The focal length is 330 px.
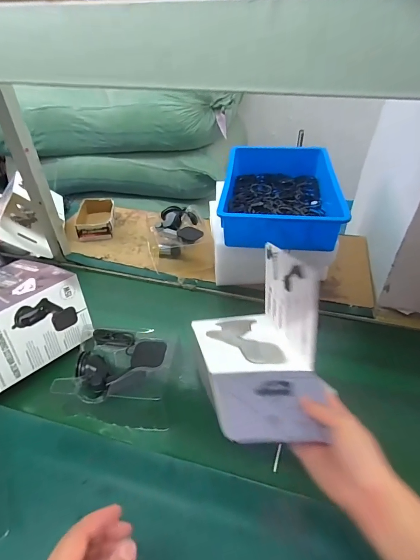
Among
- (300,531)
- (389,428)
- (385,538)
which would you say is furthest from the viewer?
(389,428)

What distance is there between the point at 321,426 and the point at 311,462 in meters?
0.045

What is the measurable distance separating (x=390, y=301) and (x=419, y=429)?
29.8 centimetres

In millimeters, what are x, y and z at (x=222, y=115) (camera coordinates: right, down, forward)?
(60, -789, 1577)

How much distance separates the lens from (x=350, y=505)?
356 millimetres

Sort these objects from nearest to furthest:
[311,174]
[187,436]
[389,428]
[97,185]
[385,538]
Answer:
[385,538]
[187,436]
[389,428]
[311,174]
[97,185]

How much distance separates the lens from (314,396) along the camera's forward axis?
0.427 metres

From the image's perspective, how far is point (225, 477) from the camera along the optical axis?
0.507 m

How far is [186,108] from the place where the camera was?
1528 mm

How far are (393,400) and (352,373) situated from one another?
103mm

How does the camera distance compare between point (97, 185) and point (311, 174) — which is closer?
point (311, 174)

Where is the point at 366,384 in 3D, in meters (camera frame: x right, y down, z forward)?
(0.379, 0.253, 0.796)

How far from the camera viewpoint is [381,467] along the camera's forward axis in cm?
35.1

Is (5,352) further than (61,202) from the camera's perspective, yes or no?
No

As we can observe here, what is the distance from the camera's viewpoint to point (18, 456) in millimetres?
539

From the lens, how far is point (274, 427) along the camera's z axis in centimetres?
39.0

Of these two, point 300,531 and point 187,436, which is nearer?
point 300,531

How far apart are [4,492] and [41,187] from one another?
0.641m

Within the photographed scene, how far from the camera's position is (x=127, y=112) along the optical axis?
160.9 centimetres

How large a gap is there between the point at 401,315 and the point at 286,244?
0.328 metres

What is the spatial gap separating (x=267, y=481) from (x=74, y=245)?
0.808m

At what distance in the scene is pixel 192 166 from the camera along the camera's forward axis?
66.82 inches

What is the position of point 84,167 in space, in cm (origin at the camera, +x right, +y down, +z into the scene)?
(-70.9, -63.9, 186.0)
